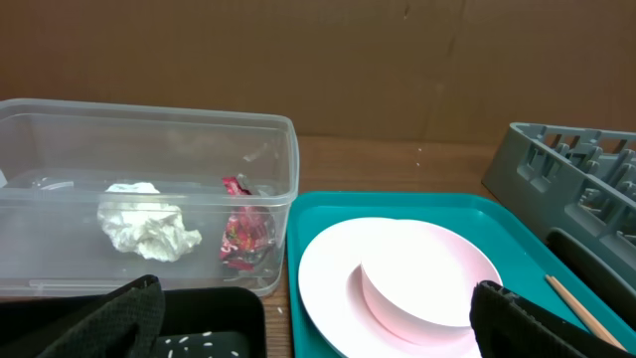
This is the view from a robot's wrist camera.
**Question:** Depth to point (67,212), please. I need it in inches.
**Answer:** approximately 9.2 inches

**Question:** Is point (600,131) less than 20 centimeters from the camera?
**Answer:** no

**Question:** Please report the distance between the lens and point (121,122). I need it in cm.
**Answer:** approximately 37.5 centimeters

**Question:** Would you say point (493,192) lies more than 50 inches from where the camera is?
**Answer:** no

